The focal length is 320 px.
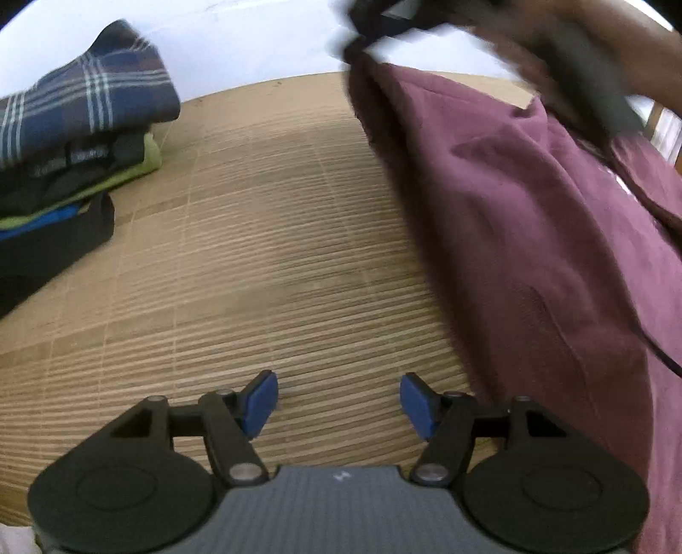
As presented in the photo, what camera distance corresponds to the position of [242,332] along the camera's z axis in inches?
7.02

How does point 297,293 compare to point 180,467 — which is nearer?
point 180,467

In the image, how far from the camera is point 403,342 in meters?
0.175

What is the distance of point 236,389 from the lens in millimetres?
159

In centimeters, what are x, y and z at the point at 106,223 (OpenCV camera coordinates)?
(-21.9, -6.1, 22.3)

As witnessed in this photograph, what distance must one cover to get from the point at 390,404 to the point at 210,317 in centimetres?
11.9

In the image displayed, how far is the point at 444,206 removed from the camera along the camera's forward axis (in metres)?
0.206

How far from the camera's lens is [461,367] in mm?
166

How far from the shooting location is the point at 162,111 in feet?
0.820

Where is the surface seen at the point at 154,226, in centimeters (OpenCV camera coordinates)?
(-16.6, -5.6, 23.3)

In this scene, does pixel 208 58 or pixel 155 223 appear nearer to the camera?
pixel 155 223

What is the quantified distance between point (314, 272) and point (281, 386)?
7.7cm

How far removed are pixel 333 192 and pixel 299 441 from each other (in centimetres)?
18.8

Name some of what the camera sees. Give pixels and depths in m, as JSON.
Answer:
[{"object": "table", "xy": [264, 264], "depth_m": 0.207}, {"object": "maroon sweatshirt", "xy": [533, 239], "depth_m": 0.196}]

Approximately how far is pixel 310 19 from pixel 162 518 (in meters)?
0.575

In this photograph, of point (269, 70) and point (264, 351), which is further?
point (269, 70)

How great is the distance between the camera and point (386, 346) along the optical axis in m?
0.174

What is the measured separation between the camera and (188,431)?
8.0cm
